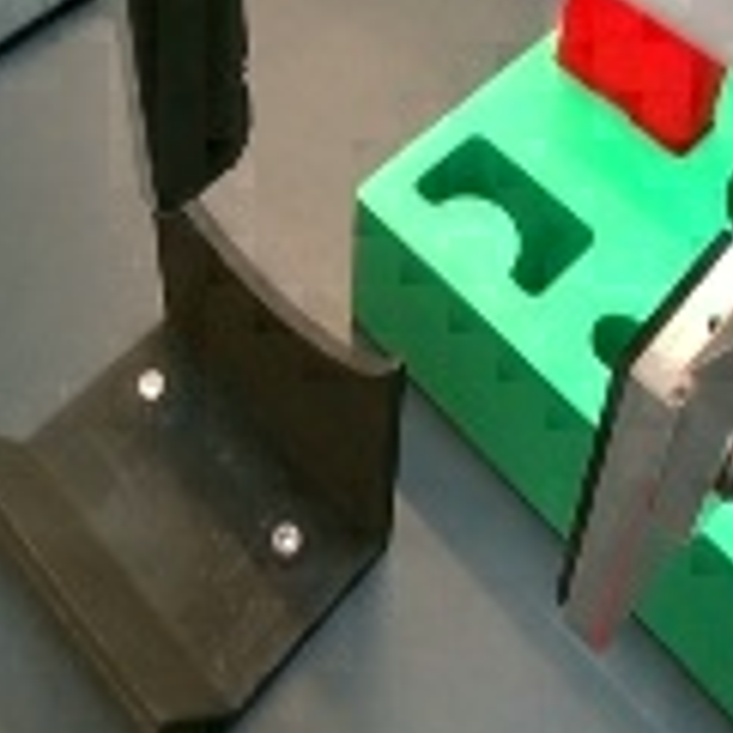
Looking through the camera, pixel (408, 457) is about 36.5 centimeters away.
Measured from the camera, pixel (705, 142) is 39.0 centimeters away.
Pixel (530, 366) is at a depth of 32.6 centimeters.
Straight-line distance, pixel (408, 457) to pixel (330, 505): 3.9 centimeters.
